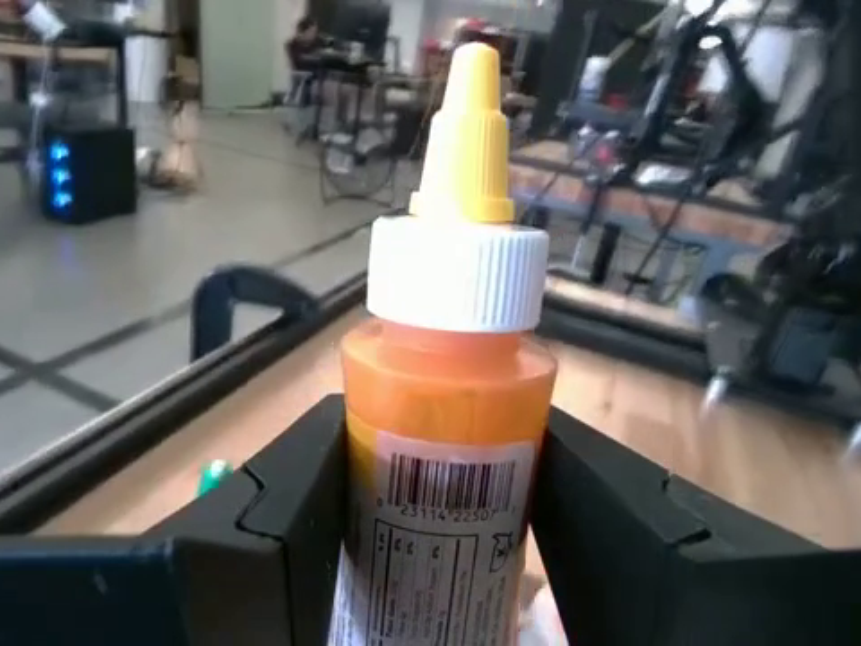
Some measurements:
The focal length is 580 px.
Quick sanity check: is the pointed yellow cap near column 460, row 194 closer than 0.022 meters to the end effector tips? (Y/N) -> N
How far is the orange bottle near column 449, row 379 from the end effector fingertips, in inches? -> 1.3 inches
